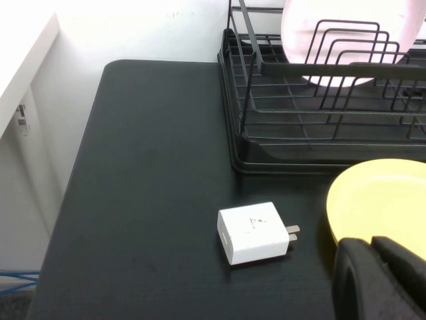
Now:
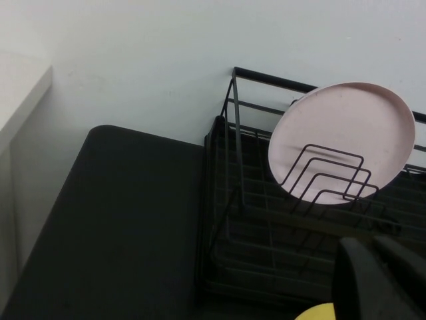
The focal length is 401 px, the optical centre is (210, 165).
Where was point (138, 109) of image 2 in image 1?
[145, 40]
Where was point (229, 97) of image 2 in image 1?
[233, 5]
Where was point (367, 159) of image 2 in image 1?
[382, 25]
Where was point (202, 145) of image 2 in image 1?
[216, 61]
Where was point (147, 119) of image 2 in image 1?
[156, 49]
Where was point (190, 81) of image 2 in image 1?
out of view
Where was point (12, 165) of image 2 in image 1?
[40, 126]
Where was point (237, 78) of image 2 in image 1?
out of view
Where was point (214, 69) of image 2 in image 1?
out of view
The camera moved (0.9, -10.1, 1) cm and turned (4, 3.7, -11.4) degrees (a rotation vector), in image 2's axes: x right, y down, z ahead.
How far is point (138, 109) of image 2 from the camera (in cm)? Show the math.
Match in image 1: (145, 40)
Lens distortion: small
Corrected for the turn = (145, 40) rotated by (-4, -3.7, 11.4) degrees = (143, 56)
Parallax in y = 56 - 109 = -53 px
Pixels from centre = 56 - 165 = -109 px
Depth = (focal length × move down - pixels from centre × move ahead) / parallax = (401 × (-10.1) - (-109) × 1) / (-53) = (-4050.1 - (-109)) / (-53) = -3941.1 / (-53) = 74.4 cm
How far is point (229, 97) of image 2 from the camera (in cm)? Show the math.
Match in image 1: (233, 5)
Lens distortion: small
Corrected for the turn = (233, 5) rotated by (-4, -3.7, 11.4) degrees = (235, 42)
Parallax in y = 42 - 97 = -55 px
Pixels from centre = 42 - 165 = -123 px
Depth = (focal length × move down - pixels from centre × move ahead) / parallax = (401 × (-10.1) - (-123) × 1) / (-55) = (-4050.1 - (-123)) / (-55) = -3927.1 / (-55) = 71.4 cm
